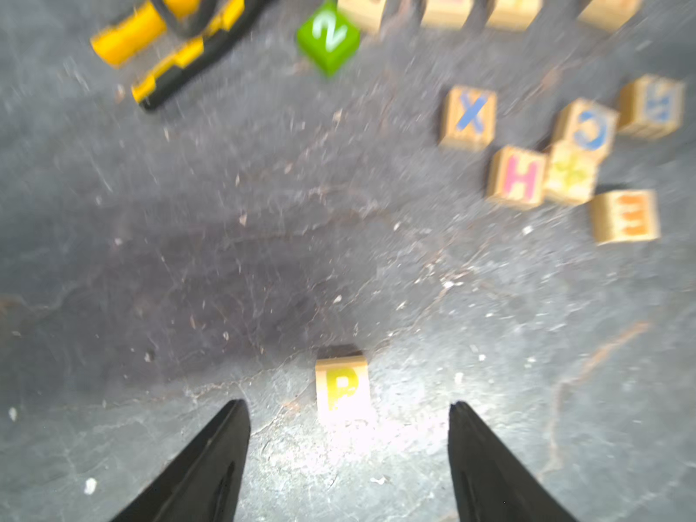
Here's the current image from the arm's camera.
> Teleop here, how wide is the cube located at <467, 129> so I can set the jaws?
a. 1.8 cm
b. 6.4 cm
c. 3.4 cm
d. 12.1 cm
c. 3.4 cm
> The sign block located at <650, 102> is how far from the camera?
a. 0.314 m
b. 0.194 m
b. 0.194 m
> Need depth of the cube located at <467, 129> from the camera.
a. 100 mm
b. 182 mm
b. 182 mm
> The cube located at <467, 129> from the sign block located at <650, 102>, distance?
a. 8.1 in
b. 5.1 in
b. 5.1 in
